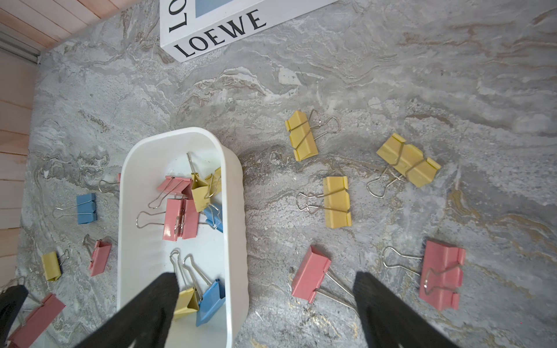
Would it be wrong to say the gripper is to the left of the yellow clip near (x=401, y=154) in the wrist camera image?
(A) no
(B) yes
A
Is 'go right' good advice for getting the gripper to the glossy pink binder clip near (x=444, y=257), judging by the camera view?
(A) yes
(B) no
A
If the yellow clip near (x=401, y=154) were moved to the opposite side of the gripper, would it then be to the left of the gripper from the camera's view?
(A) yes
(B) no
A
